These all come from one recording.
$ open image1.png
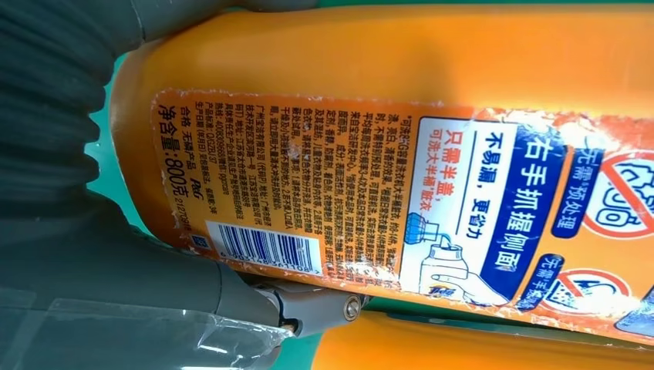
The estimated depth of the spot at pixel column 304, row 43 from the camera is 7.7 centimeters.
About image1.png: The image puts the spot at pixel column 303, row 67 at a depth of 7.7 centimeters.
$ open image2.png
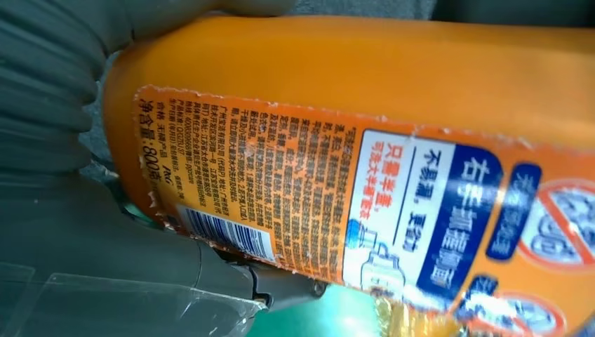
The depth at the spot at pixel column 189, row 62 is 8.5 centimeters.
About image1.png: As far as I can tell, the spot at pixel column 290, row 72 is 7.7 centimeters from the camera.
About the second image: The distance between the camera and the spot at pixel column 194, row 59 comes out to 8.4 centimeters.
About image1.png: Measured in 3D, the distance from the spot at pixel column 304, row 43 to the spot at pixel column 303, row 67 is 0.6 centimeters.
